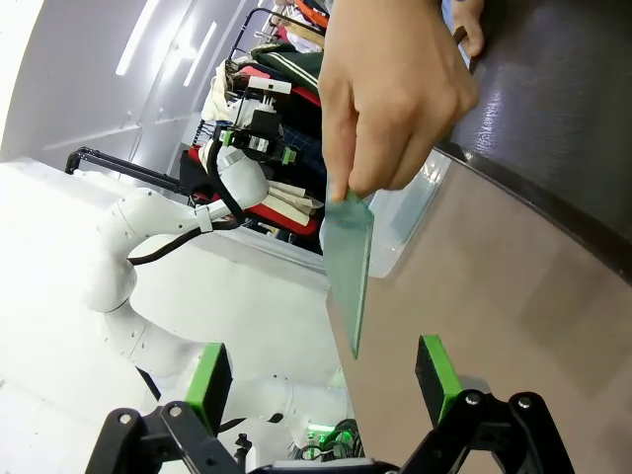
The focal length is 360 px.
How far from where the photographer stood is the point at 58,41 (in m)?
1.461

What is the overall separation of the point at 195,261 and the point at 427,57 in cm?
174.1

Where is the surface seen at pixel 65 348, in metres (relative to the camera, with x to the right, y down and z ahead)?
(-1.698, 0.701, 1.914)

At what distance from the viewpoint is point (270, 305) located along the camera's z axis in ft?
6.213

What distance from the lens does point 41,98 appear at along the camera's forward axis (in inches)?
62.53

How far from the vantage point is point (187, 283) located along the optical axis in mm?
1805

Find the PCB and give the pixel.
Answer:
(350, 266)

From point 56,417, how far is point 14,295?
3.849 ft

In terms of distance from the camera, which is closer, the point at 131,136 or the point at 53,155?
the point at 53,155

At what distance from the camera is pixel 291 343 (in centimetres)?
199.2

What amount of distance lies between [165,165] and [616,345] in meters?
6.038

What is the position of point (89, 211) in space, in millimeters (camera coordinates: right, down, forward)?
(-1188, -171, 1594)

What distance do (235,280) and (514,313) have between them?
1.631 meters

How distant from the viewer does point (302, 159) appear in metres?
1.707

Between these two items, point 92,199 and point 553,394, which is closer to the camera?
point 553,394

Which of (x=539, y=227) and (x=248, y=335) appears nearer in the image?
(x=539, y=227)

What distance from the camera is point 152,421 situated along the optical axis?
105mm

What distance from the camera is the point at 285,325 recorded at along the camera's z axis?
6.394 ft
